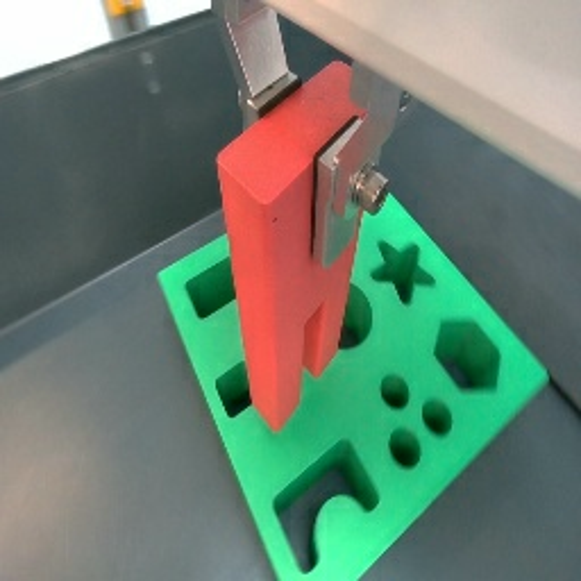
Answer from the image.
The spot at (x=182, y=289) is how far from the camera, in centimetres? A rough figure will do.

Roughly 30 cm.

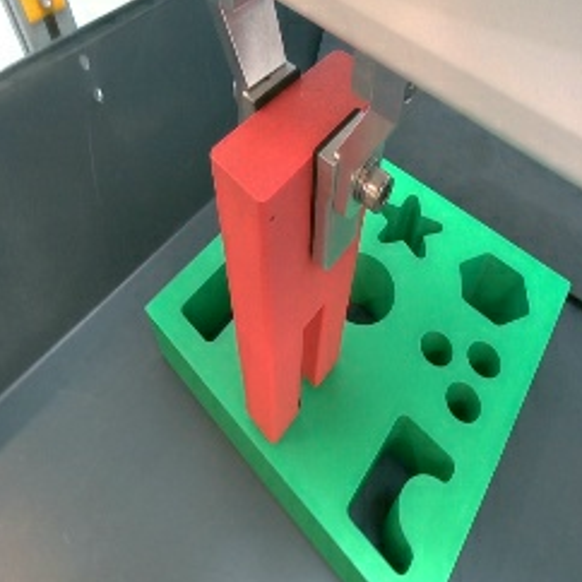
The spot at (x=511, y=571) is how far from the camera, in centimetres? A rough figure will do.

Roughly 24 cm.

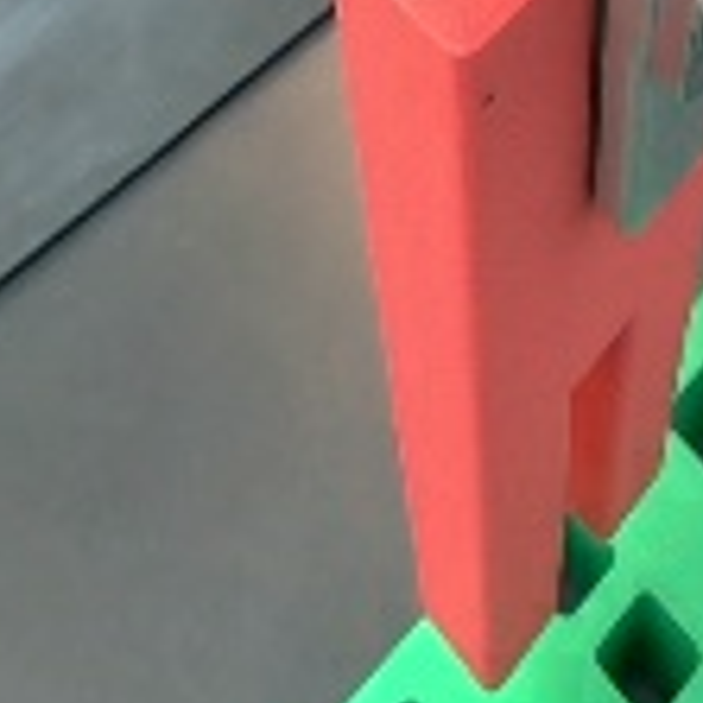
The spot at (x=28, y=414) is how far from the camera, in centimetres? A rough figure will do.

Roughly 48 cm.

